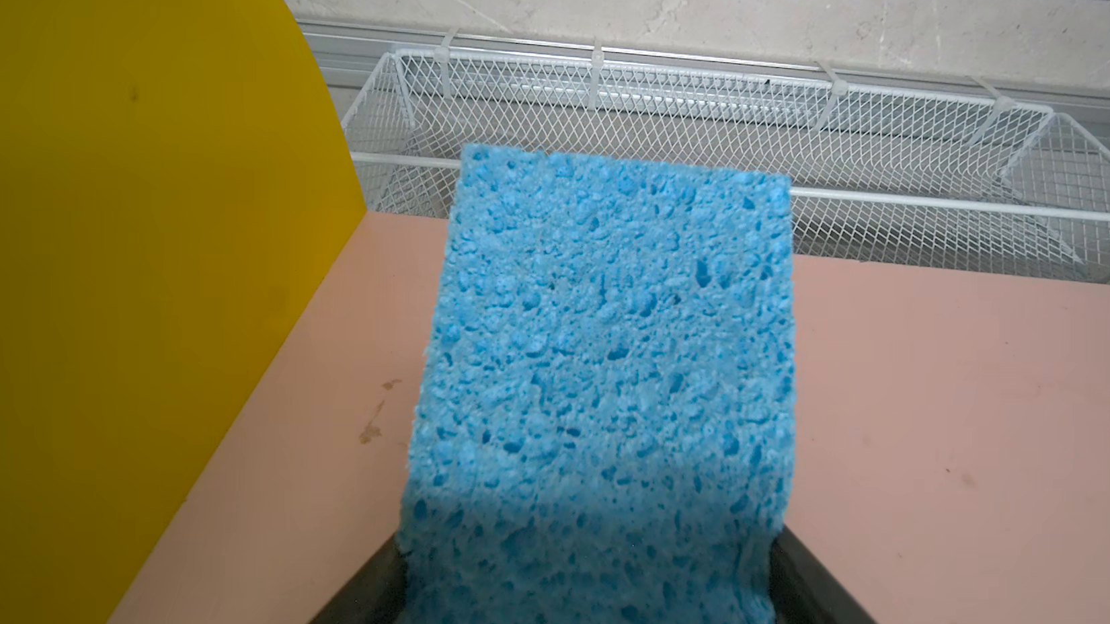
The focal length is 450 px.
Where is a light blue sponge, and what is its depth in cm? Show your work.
Location: (674, 247)
Edge pixels: (414, 427), (792, 465)
Size in the image = sqrt((792 - 414)^2 + (465 - 427)^2) = 380 px
Physical size: about 5.8 cm
Depth = focal length * physical size / size in the image = 450 * 5.8 / 380 = 6.9 cm
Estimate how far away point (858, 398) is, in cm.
14.6
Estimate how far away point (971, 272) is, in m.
0.195
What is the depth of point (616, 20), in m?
0.291
